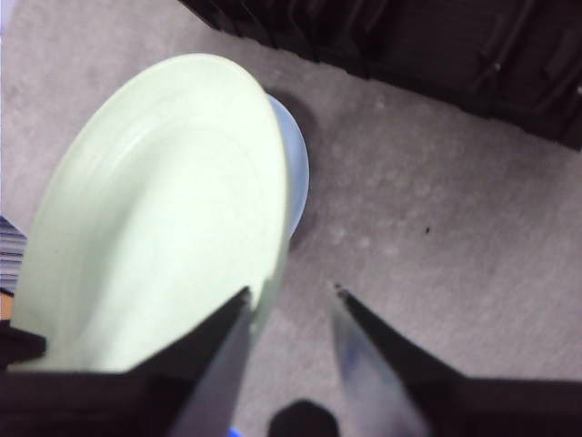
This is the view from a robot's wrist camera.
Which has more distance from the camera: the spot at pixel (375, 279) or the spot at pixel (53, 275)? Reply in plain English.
In terms of distance to the camera, between the spot at pixel (53, 275) and the spot at pixel (375, 279) the larger belongs to the spot at pixel (375, 279).

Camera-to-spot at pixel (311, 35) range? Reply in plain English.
Relative to the camera, the spot at pixel (311, 35) sits at a depth of 38.9 centimeters.

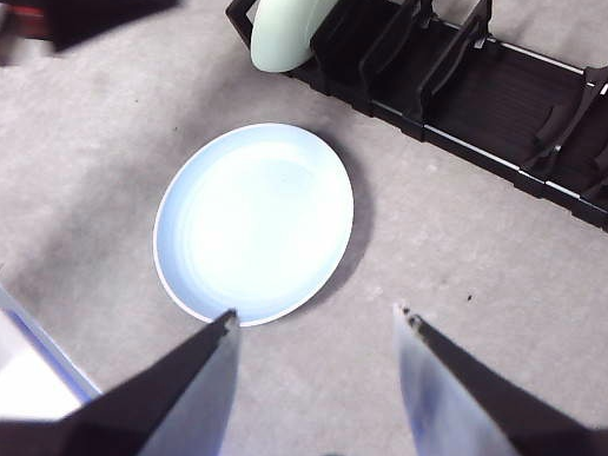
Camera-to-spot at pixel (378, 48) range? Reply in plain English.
Relative to the camera, the spot at pixel (378, 48) sits at a depth of 46.2 centimeters.

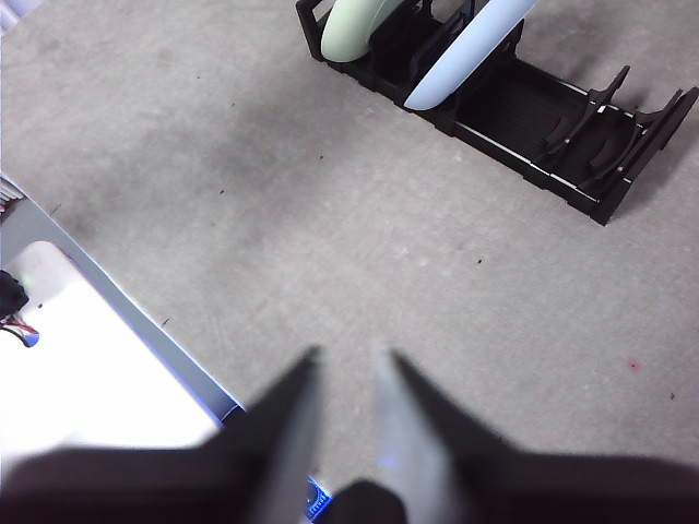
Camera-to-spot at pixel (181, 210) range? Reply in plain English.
Relative to the camera, the spot at pixel (181, 210) sits at a depth of 56.9 centimeters.

